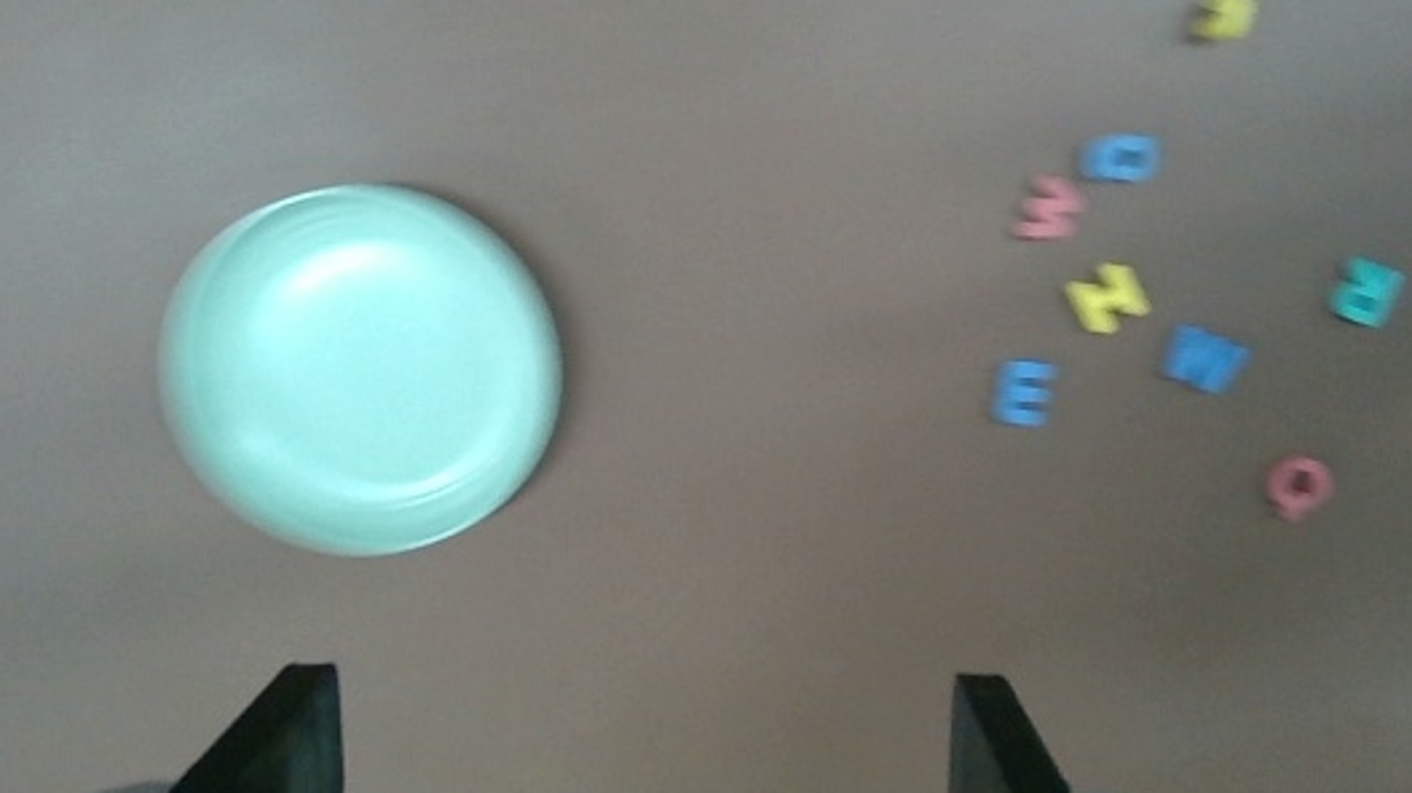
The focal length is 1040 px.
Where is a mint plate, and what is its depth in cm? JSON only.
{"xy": [357, 368], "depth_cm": 57.0}
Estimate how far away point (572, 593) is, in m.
0.61
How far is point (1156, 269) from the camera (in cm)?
58.4
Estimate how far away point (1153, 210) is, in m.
0.58
